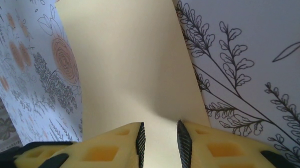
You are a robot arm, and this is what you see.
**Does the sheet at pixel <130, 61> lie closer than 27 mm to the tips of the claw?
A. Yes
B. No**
B

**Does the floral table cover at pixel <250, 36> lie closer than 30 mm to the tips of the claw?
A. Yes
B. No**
B

